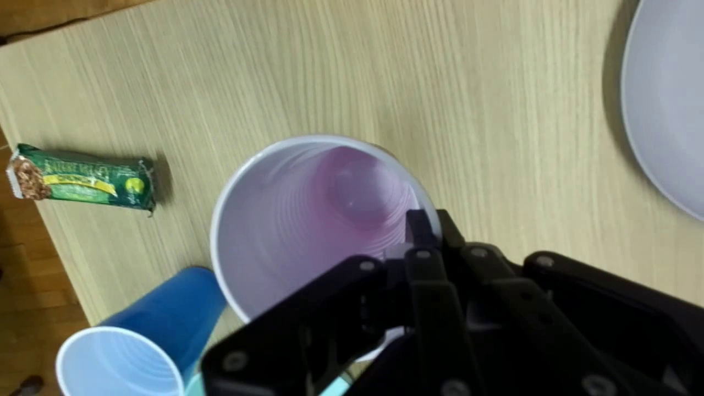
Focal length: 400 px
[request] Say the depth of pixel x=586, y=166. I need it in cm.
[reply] Depth: 31.7 cm.
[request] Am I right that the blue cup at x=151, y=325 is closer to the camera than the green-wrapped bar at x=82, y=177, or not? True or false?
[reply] True.
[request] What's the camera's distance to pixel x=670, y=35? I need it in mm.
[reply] Looks like 284 mm.
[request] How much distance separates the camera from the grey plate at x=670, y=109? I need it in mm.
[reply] Its depth is about 296 mm.
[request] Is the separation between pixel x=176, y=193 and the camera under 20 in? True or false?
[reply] True.
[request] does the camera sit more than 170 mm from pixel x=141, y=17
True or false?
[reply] True.
